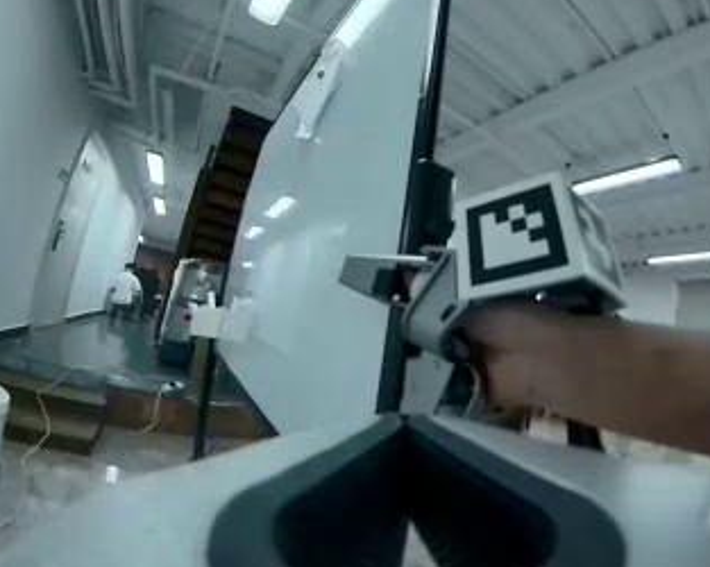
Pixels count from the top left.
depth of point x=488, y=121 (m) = 2.45
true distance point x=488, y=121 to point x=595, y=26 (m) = 1.15
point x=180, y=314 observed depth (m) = 3.13
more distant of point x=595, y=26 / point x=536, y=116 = point x=536, y=116
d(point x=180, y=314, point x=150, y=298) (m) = 1.47
